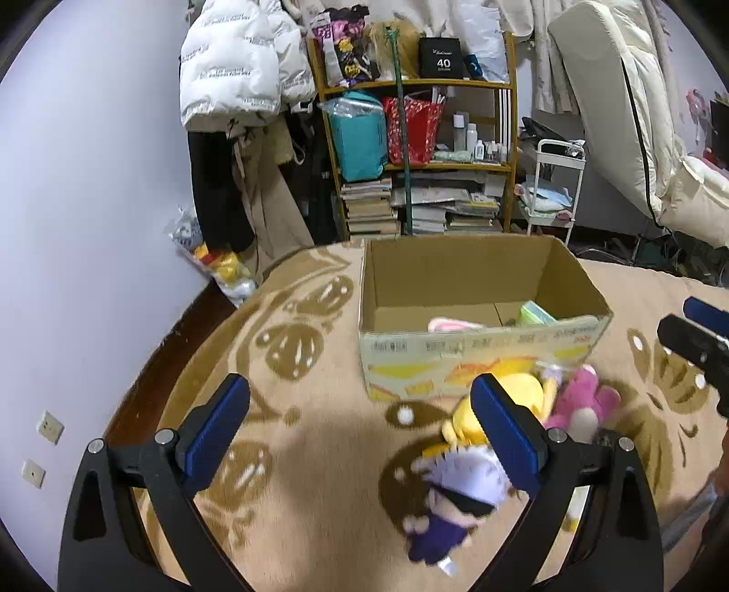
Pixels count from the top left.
Q1. Which sits further from the lens, the yellow plush seen at [524, 390] or the white trolley seen at [551, 191]?
A1. The white trolley

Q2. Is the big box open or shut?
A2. Open

Q3. How much farther from the camera is point [515, 104] than the beige patterned blanket seen at [319, 455]?
A3. Approximately 43.3 cm

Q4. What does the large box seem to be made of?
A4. It seems to be made of cardboard.

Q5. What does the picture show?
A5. A cluttered room where plush toys and a box sit on a beige patterned blanket, with black and blue gripper jaws in front and a shelf and hanging jackets behind.

Q6. Not the pixel distance, the real one: how far is the white trolley seen at [551, 191] from the pink plush seen at [583, 405]?
A6. Approximately 96.5 cm

Q7. Give me the depth of the open cardboard box seen at [479, 360].
A7. Approximately 22.6 cm

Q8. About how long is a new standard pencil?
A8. A new standard pencil is about 19 centimetres long.

